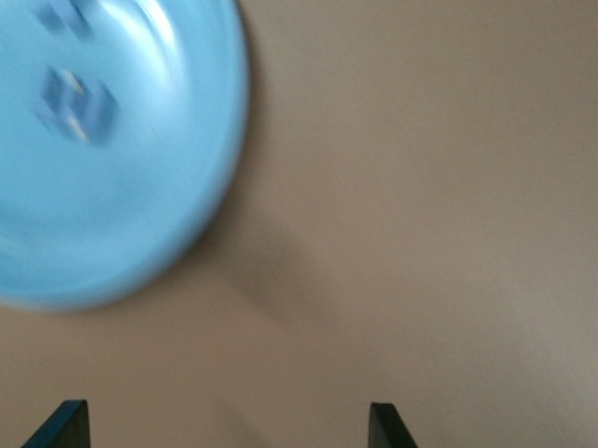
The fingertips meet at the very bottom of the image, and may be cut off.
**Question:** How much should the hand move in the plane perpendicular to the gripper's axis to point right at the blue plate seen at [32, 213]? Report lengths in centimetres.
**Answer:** 10.2 cm to the left; 7.4 cm up

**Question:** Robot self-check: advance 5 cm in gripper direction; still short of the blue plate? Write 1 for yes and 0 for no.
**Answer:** 1

